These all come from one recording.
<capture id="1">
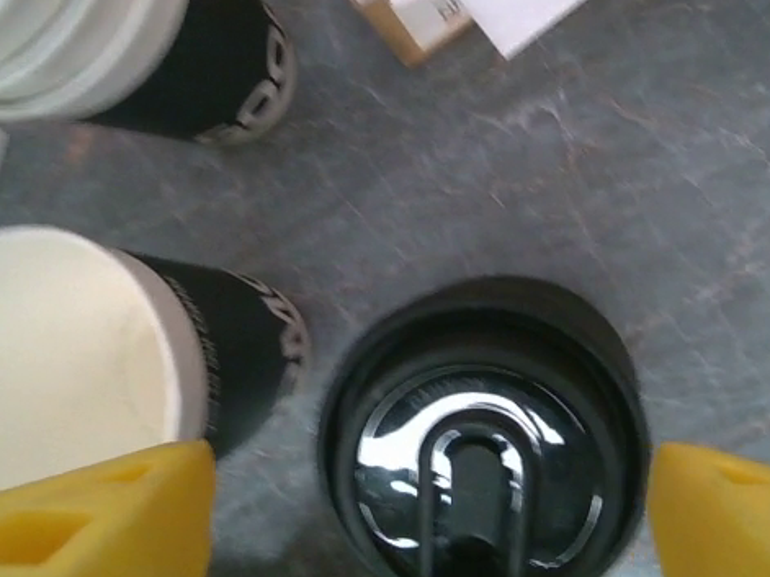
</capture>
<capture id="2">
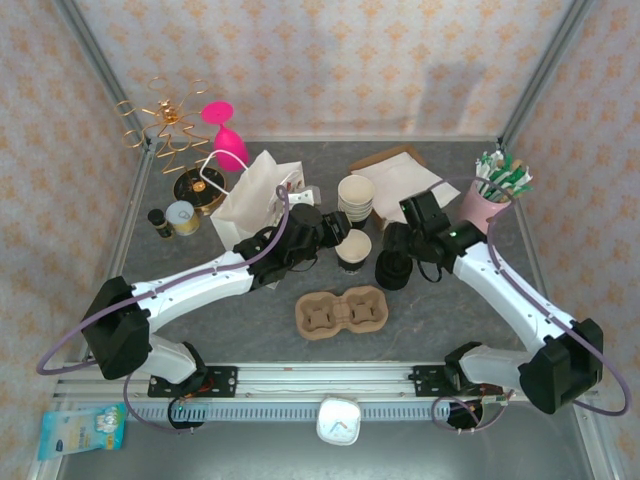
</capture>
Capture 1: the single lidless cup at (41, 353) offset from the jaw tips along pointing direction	9 cm
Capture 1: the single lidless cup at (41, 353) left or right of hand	left
